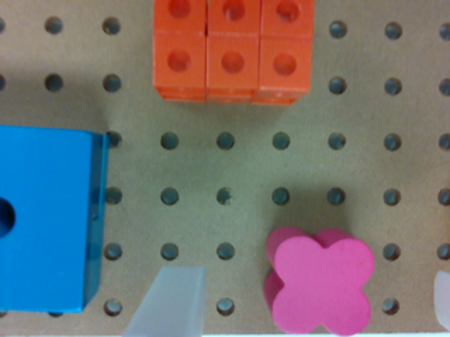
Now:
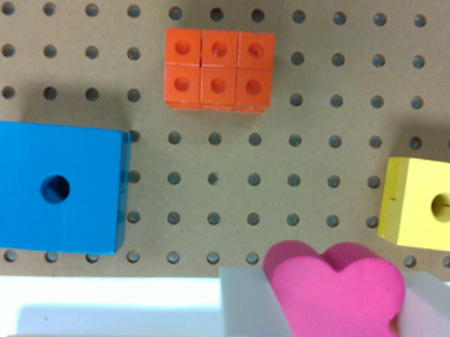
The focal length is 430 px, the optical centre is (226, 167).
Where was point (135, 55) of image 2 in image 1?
[114, 28]
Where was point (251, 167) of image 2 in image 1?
[276, 180]
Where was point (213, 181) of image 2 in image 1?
[223, 200]
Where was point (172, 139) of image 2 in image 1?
[166, 143]
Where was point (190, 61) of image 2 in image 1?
[191, 27]
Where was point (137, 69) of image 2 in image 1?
[116, 47]
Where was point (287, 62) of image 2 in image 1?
[324, 34]
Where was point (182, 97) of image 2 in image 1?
[179, 80]
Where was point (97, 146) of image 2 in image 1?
[56, 154]
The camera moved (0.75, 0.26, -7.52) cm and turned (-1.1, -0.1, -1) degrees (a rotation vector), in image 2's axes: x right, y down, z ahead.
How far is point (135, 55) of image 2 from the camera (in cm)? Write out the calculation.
Match in image 1: (114, 28)
Lens distortion: small
Corrected for the turn = (114, 28) rotated by (1.1, 0.1, 1) degrees = (117, 17)
Parallax in y = 17 - 55 = -38 px
Pixels from centre = 17 - 167 = -150 px
Depth = (focal length * move down - pixels from centre * move ahead) / parallax = (430 * 0.26 - (-150) * (-7.52)) / (-38) = (111.8 - 1128) / (-38) = -1016.2 / (-38) = 26.7 cm
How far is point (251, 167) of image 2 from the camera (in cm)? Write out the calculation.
Match in image 1: (276, 180)
Lens distortion: small
Corrected for the turn = (276, 180) rotated by (1.1, 0.1, 1) degrees = (277, 173)
Parallax in x = 277 - 251 = 26 px
Pixels from centre = 277 - 226 = 51 px
Depth = (focal length * move right - pixels from centre * move ahead) / parallax = (430 * 0.75 - 51 * (-7.52)) / 26 = (322.5 - (-383.52)) / 26 = 706.02 / 26 = 27.2 cm
